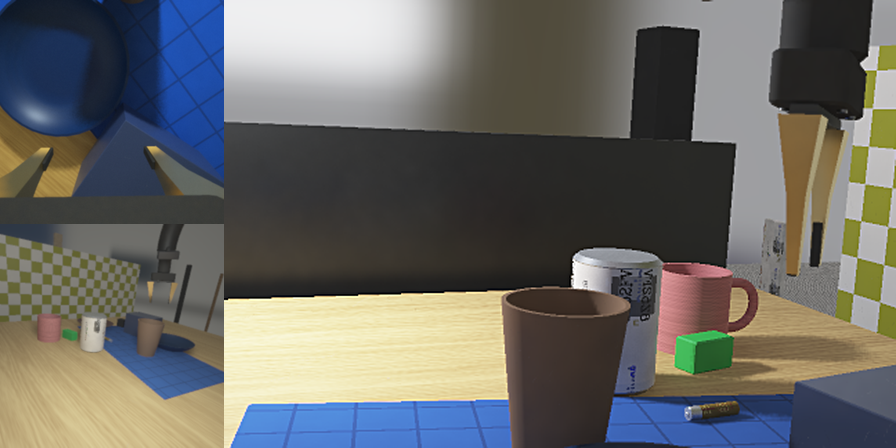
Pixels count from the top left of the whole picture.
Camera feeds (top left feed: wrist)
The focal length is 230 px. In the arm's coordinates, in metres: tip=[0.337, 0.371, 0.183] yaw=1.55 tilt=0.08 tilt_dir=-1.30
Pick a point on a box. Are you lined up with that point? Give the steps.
Box: pixel (127, 160)
Where the gripper would land: (105, 108)
Offset right in the image: about 0.024 m
Offset up in the image: about -0.039 m
Image right, in the arm's axes = (cos(yaw), sin(yaw)) = (cos(1.55), sin(1.55)) = (0.021, 1.000)
Image up, in the arm's axes = (-sin(yaw), cos(yaw)) = (-1.000, 0.021)
Move = offset right * image right + offset up * image up = 0.024 * (0.021, 1.000) + (-0.039) * (-1.000, 0.021) = (0.040, 0.023) m
Goal = tip + move = (0.337, 0.371) + (0.040, 0.023) = (0.377, 0.394) m
Distance to move = sqrt(0.040^2 + 0.023^2) = 0.046 m
Lined up (within 0.02 m)? 0.046 >= 0.02, so no
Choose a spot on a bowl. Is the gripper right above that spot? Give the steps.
Bowl: pixel (56, 64)
Where the gripper would land: (105, 108)
Offset right in the image: about -0.062 m
Offset up in the image: about 0.051 m
Image right, in the arm's axes = (cos(yaw), sin(yaw)) = (cos(1.55), sin(1.55)) = (0.021, 1.000)
Image up, in the arm's axes = (-sin(yaw), cos(yaw)) = (-1.000, 0.021)
Move = offset right * image right + offset up * image up = -0.062 * (0.021, 1.000) + 0.051 * (-1.000, 0.021) = (-0.052, -0.061) m
Goal = tip + move = (0.337, 0.371) + (-0.052, -0.061) = (0.285, 0.310) m
Distance to move = sqrt((-0.052)^2 + (-0.061)^2) = 0.080 m
Lined up (within 0.02 m)? 0.080 >= 0.02, so no
